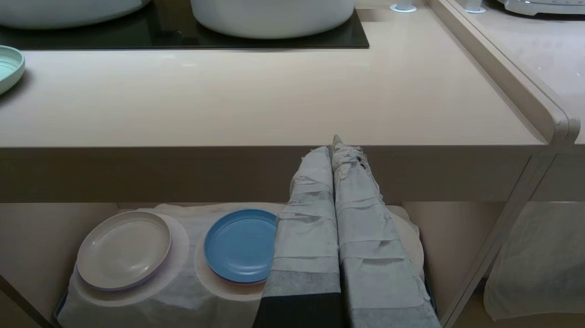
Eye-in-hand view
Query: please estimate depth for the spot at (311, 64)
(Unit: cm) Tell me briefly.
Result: Roughly 54.3 centimeters.
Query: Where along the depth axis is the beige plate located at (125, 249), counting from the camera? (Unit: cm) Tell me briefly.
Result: 77.4 centimeters.
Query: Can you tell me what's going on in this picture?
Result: A gripper with fingers wrapped in pale tape reaches toward a light-coloured counter holding pots on a black cooktop, with a beige plate and a blue plate on a cloth-covered surface below.
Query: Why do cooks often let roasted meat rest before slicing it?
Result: Resting helps the meat hold on to its juices, so less runs out when it is cut.
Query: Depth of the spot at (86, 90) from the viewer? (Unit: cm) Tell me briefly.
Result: Approximately 49.8 centimeters.
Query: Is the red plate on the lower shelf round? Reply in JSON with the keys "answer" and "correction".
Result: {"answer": "yes, it is round", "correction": "the round plate is blue, not red"}
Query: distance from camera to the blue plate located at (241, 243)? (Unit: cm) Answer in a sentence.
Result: It's about 78.3 centimeters away.
